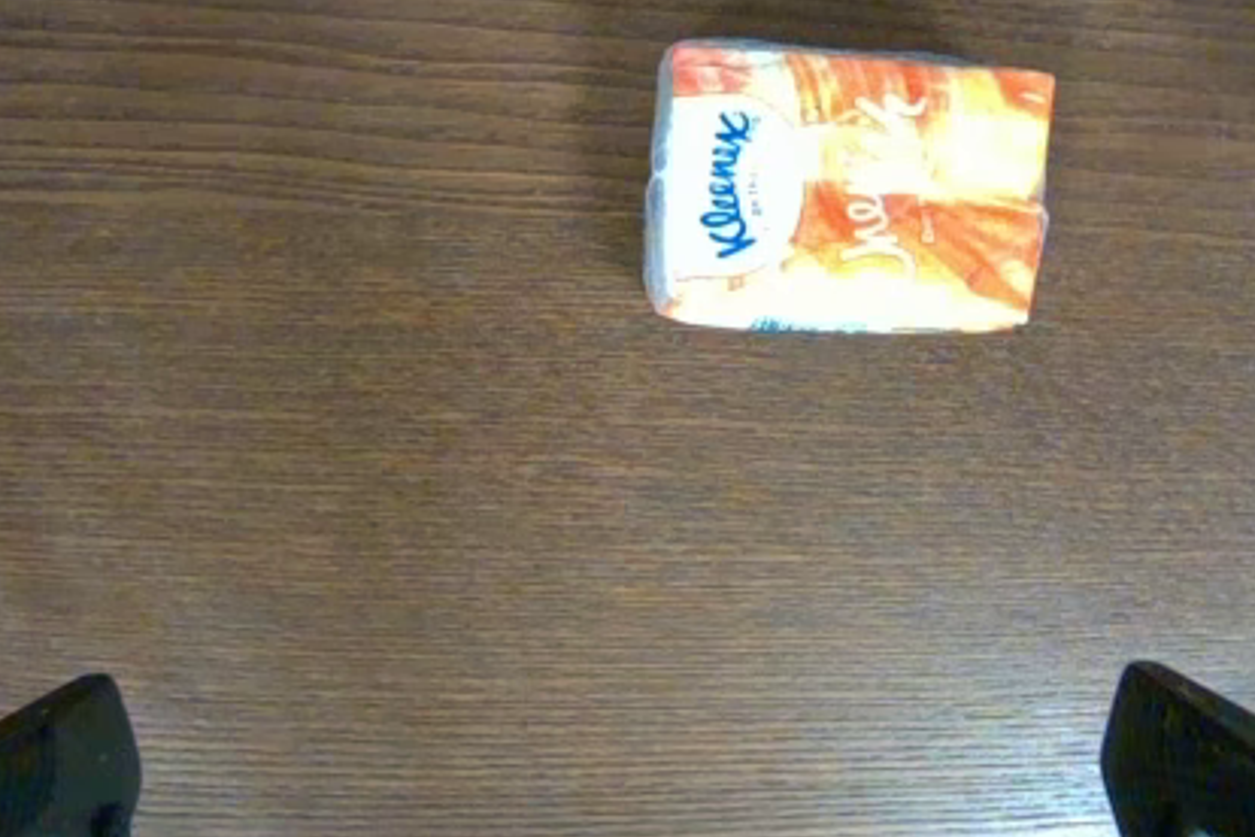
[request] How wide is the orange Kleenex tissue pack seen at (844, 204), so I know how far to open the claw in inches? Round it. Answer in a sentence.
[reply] The real width of the orange Kleenex tissue pack seen at (844, 204) is roughly 2 inches.
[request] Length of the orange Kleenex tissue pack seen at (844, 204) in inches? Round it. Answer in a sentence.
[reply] From one end to the other, the orange Kleenex tissue pack seen at (844, 204) is roughly 3 inches.
